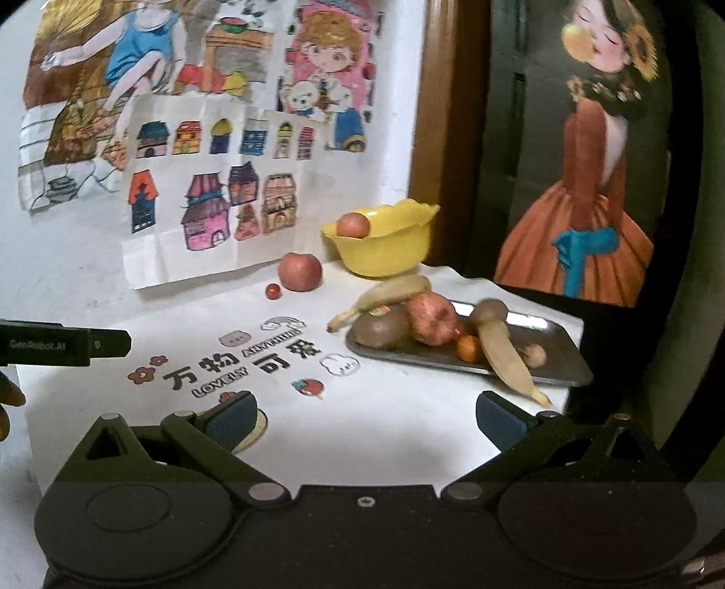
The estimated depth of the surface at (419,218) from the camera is 26.0 in.
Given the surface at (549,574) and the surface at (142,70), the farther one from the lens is the surface at (142,70).
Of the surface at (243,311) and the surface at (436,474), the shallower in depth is the surface at (436,474).
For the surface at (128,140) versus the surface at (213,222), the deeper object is the surface at (213,222).
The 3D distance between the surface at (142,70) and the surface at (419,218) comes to 22.2 in.
